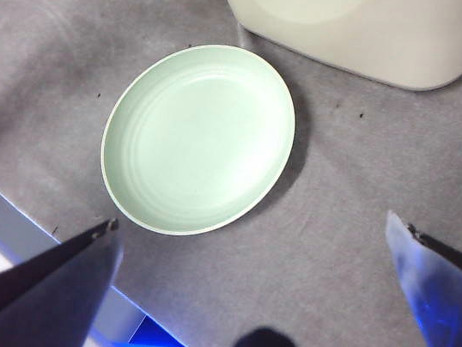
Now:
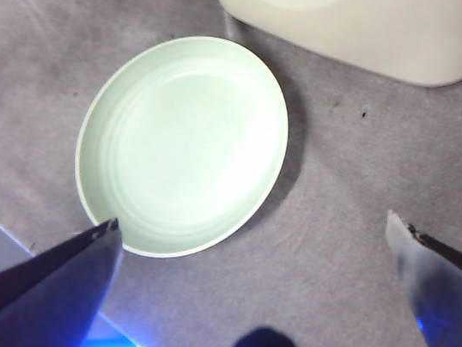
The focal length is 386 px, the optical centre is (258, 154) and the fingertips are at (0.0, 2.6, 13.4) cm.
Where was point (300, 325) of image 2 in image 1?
[303, 297]
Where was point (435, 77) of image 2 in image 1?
[423, 80]
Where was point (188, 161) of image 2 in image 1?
[203, 154]
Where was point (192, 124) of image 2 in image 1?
[207, 123]
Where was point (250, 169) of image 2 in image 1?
[259, 161]
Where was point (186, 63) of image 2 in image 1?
[203, 69]
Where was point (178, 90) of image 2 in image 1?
[194, 92]
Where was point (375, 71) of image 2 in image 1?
[372, 76]
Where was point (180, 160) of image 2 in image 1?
[196, 153]
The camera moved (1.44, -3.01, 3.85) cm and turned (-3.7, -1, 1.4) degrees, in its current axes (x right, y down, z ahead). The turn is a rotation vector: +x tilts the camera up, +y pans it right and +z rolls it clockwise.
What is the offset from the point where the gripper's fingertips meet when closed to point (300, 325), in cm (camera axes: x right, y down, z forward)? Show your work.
Same point in image 1: (303, 297)
Lens distortion: small
Without the rotation = (303, 297) rotated by (3.7, 1, -1.4) degrees = (312, 268)
Parallax in y = 268 - 325 = -57 px
Pixels from centre = 268 - 154 = 114 px
Depth = (focal length · move down - pixels from centre · move ahead) / parallax = (386 · (-3.01) - 114 · 3.85) / (-57) = (-1161.86 - 438.9) / (-57) = -1600.76 / (-57) = 28.1 cm
Right of the camera = (x - centre x) · depth / focal length = (300 - 258) · 28.1 / 386 = 3.1 cm
Down from the camera = (y - centre y) · depth / focal length = (325 - 154) · 28.1 / 386 = 12.4 cm
From the fingertips = (right, down, depth) - fingertips = (3.1, 12.4, 28.1) - (0.0, 2.6, 13.4) = (3.1, 9.8, 14.7) cm
Between the fingers? no
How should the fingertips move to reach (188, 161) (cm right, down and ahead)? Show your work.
Same point in image 1: (203, 154)
Lens distortion: small
Without the rotation = (203, 154) rotated by (3.7, 1, -1.4) degrees = (209, 130)
Parallax in y = 130 - 161 = -31 px
Pixels from centre = 130 - 154 = -24 px
Depth = (focal length · move down - pixels from centre · move ahead) / parallax = (386 · (-3.01) - (-24) · 3.85) / (-31) = (-1161.86 - (-92.4)) / (-31) = -1069.46 / (-31) = 34.5 cm
Right of the camera = (x - centre x) · depth / focal length = (188 - 258) · 34.5 / 386 = -6.3 cm
Down from the camera = (y - centre y) · depth / focal length = (161 - 154) · 34.5 / 386 = 0.6 cm
From the fingertips = (right, down, depth) - fingertips = (-6.3, 0.6, 34.5) - (0.0, 2.6, 13.4) = (-6.3, -2.0, 21.1) cm
Between the fingers? no
